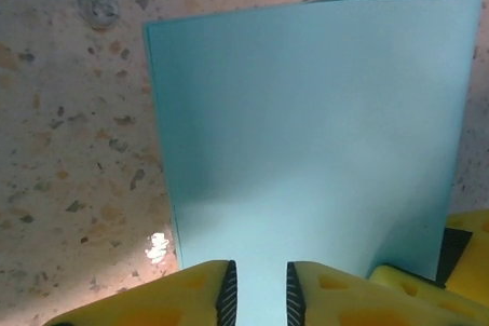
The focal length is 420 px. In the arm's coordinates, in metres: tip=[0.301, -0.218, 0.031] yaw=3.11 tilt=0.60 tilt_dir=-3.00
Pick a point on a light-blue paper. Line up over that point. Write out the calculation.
Light-blue paper: pixel (310, 117)
Spot straight below the gripper: (218, 235)
Offset right in the image ≈ 0.027 m
Offset up in the image ≈ 0.027 m
Image right, in the arm's axes = (cos(yaw), sin(yaw)) = (cos(3.11), sin(3.11)) = (-1.000, 0.032)
Image up, in the arm's axes = (-sin(yaw), cos(yaw)) = (-0.032, -1.000)
Move = offset right * image right + offset up * image up = 0.027 * (-1.000, 0.032) + 0.027 * (-0.032, -1.000) = (-0.028, -0.026) m
Target = tip + move = (0.301, -0.218) + (-0.028, -0.026) = (0.273, -0.244) m
Distance to move = sqrt((-0.028)^2 + (-0.026)^2) = 0.038 m
Lined up to begin with (within 0.02 m)? 0.038 >= 0.02, so no
